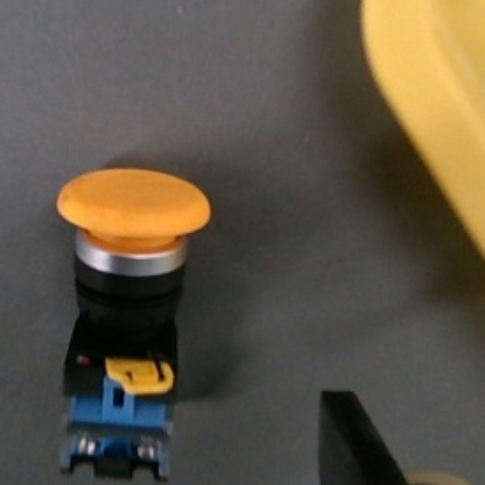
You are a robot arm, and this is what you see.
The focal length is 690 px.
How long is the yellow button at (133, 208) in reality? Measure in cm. 3.7 cm
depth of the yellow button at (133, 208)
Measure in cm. 16.5 cm
